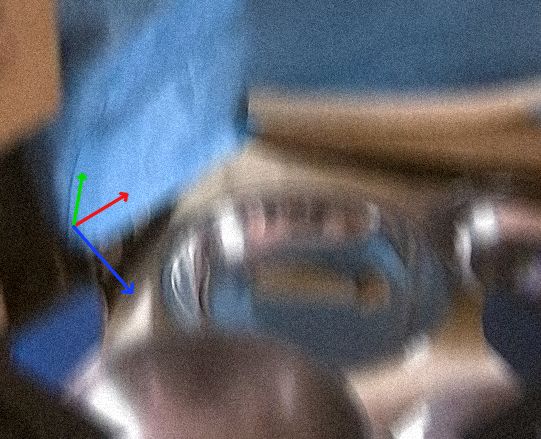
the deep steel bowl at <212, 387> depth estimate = 27.0 cm.
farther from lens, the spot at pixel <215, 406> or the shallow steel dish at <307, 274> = The shallow steel dish at <307, 274>.
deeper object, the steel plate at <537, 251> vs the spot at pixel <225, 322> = The steel plate at <537, 251>.
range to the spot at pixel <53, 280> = 31.8 cm.
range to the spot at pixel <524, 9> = 40.5 cm.
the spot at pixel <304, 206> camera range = 41.6 cm.
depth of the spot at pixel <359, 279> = 37.5 cm.
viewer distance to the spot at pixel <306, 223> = 41.3 cm.
